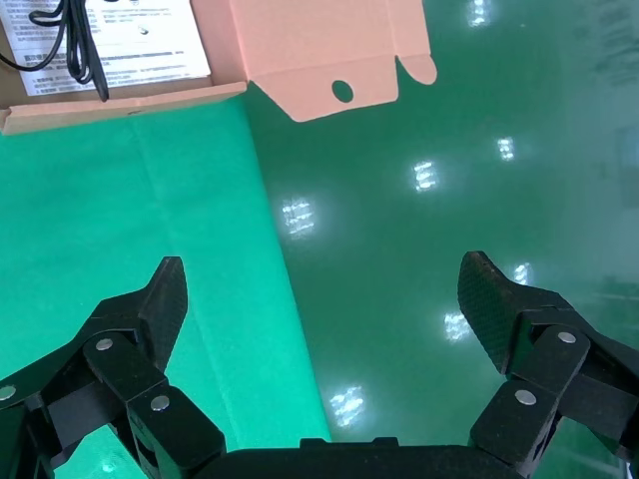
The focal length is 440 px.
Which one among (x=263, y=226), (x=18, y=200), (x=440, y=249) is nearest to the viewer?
(x=18, y=200)

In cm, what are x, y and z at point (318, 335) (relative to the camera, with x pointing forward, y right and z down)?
(46.4, -0.2, 10.3)

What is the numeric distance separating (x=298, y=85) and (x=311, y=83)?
17mm

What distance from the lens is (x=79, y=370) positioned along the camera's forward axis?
0.095 m

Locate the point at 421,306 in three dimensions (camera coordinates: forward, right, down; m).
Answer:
(0.570, 0.131, 0.087)

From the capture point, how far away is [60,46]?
1.014 feet

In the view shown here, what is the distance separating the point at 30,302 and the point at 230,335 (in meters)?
0.166

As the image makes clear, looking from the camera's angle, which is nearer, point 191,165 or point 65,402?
point 65,402

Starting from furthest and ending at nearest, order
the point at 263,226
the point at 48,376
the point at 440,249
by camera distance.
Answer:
the point at 440,249
the point at 263,226
the point at 48,376

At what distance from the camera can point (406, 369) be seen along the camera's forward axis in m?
0.552

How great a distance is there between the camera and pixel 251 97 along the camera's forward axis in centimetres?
41.5

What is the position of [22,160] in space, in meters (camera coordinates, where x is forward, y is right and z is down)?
(0.296, -0.211, -0.056)

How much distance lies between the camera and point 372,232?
0.513 m

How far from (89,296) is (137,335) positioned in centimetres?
25.4

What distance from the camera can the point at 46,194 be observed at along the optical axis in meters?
0.306

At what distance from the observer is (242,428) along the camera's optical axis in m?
0.404

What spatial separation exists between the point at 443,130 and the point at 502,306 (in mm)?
514

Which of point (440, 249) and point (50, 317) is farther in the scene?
point (440, 249)

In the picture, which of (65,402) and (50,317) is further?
(50,317)

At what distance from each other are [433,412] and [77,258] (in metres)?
0.482

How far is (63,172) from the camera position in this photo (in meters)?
0.313

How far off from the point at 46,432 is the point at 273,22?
0.412 m

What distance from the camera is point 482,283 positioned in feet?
0.448
